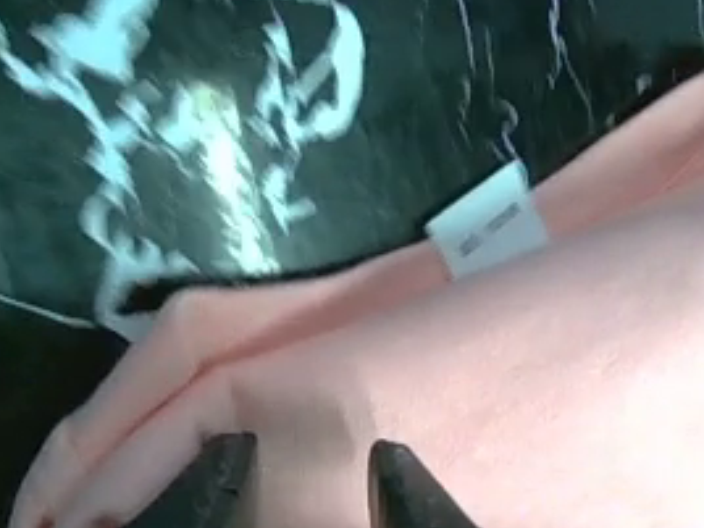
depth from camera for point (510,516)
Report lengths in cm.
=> approximately 16.8 cm
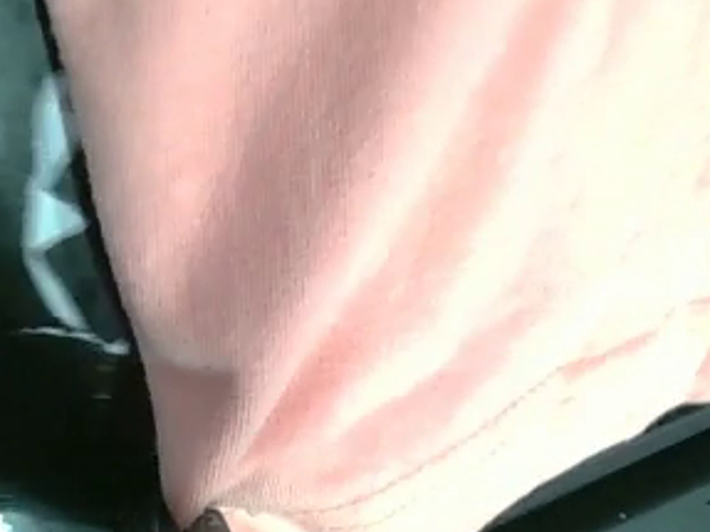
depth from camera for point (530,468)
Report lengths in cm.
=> approximately 17.7 cm
